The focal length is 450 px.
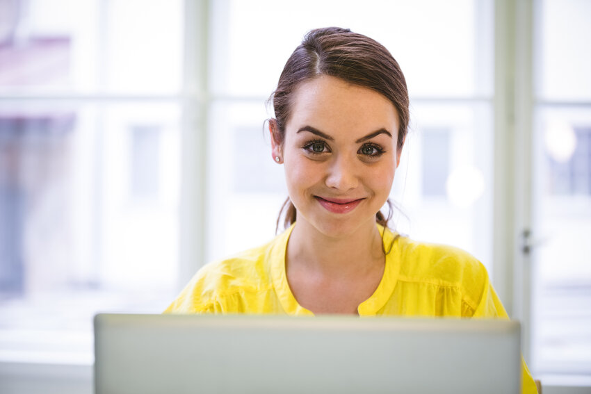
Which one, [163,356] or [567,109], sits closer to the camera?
[163,356]

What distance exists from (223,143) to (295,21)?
0.75 m

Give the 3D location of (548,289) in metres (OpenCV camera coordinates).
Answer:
(1.30, 0.48, 2.31)

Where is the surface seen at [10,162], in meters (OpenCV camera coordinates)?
(-1.63, -0.20, 2.57)

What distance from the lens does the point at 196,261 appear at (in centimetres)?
238

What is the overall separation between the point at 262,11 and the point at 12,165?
5.48 ft

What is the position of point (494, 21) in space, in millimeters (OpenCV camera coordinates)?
(1011, -896, 2281)

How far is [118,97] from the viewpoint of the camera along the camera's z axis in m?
2.41

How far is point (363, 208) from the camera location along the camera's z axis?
1.07 meters

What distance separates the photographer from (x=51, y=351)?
7.98 feet

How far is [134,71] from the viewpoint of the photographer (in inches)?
96.3

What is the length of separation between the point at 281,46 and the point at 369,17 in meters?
0.49

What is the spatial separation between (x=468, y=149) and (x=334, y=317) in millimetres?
2143

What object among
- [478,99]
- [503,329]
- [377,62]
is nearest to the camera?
[503,329]

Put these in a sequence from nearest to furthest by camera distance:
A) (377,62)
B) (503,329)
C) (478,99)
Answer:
1. (503,329)
2. (377,62)
3. (478,99)

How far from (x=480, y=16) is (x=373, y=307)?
191cm

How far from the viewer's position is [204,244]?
7.91 feet

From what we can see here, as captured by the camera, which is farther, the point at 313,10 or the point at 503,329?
the point at 313,10

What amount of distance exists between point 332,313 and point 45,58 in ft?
7.54

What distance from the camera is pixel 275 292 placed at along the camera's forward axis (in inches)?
44.9

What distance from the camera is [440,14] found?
2.35 meters

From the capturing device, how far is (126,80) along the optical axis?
2447 millimetres

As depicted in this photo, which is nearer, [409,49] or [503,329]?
[503,329]
